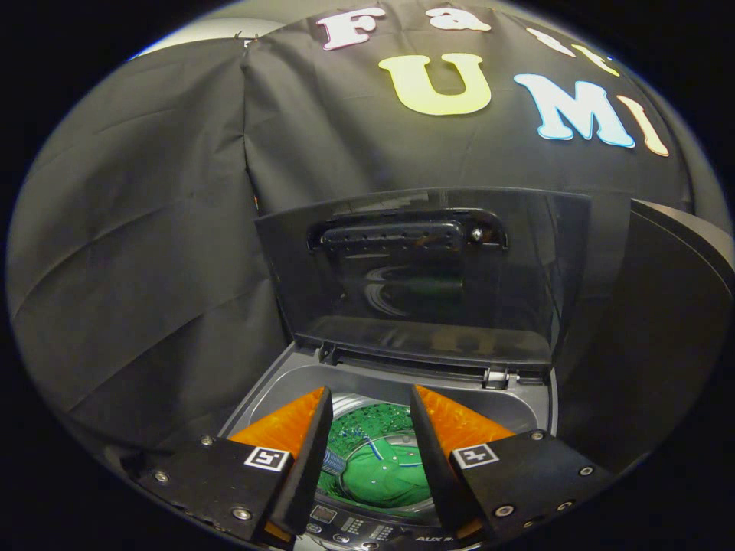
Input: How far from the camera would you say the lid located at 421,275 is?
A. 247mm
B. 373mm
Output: A.
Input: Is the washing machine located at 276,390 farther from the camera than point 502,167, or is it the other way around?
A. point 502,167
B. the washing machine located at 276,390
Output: A.
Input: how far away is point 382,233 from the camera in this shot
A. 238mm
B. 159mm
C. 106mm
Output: A.
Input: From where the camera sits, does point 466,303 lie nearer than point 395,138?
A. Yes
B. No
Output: A.
